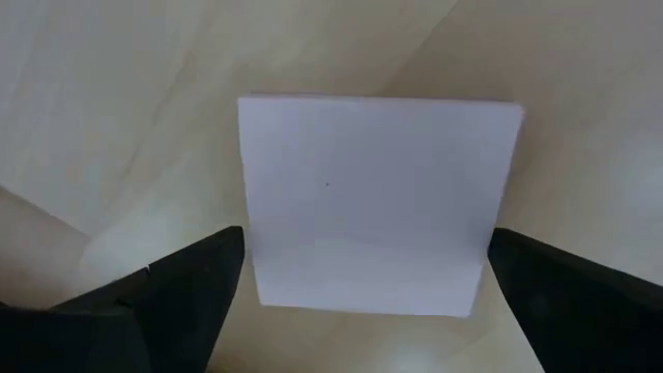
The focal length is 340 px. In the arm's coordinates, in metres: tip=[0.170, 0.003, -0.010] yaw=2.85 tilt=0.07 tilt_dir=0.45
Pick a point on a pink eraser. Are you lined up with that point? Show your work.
Pink eraser: at (373, 202)
Going straight down, the gripper lands at: (365, 248)
Gap right in the picture ≈ 0.002 m
Gap up in the picture ≈ 0.017 m
Picture right, in the arm's axes = (cos(yaw), sin(yaw)) = (cos(2.85), sin(2.85)) = (-0.958, 0.287)
Picture up, in the arm's axes = (-sin(yaw), cos(yaw)) = (-0.287, -0.958)
Move = gap right × picture right + gap up × picture up = 0.002 × (-0.958, 0.287) + 0.017 × (-0.287, -0.958) = (-0.007, -0.016) m
Goal = tip + move = (0.170, 0.003) + (-0.007, -0.016) = (0.163, -0.013) m
Distance to move = √((-0.007)² + (-0.016)²) = 0.017 m
Lined up (within 0.02 m)? 0.017 < 0.02, so yes
